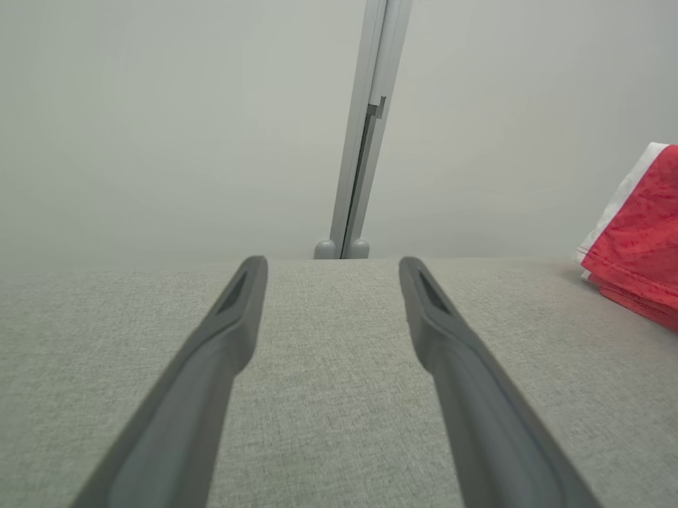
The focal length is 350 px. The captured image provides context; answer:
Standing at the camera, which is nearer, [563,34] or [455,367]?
[455,367]

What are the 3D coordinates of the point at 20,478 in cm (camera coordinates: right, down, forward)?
(-13.6, 9.7, 14.3)

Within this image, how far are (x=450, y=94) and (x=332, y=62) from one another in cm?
21.7

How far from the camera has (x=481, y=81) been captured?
1.933 feet

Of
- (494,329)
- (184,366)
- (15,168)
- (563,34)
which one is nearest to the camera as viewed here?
(184,366)

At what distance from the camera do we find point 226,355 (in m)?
0.075

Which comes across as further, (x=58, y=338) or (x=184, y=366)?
(x=58, y=338)

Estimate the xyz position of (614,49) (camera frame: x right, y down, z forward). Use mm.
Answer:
(527, -391, 620)

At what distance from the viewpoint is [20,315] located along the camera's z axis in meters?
0.234

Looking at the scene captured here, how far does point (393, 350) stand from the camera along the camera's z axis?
0.785ft

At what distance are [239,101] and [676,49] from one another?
2.861ft

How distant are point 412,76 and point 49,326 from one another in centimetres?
56.9

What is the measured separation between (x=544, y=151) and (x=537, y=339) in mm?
575

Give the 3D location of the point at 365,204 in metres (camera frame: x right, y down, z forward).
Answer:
(0.050, -0.095, 0.654)

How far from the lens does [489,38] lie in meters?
0.555

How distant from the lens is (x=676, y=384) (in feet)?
0.791

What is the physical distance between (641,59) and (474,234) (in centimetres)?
47.5

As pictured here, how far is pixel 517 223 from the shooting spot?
2.536 feet

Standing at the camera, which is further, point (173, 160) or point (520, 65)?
point (520, 65)

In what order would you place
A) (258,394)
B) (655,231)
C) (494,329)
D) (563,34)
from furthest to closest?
1. (563,34)
2. (655,231)
3. (494,329)
4. (258,394)

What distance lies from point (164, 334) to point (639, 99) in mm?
959

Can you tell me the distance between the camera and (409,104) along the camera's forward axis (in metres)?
0.578

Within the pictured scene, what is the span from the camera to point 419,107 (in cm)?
58.5
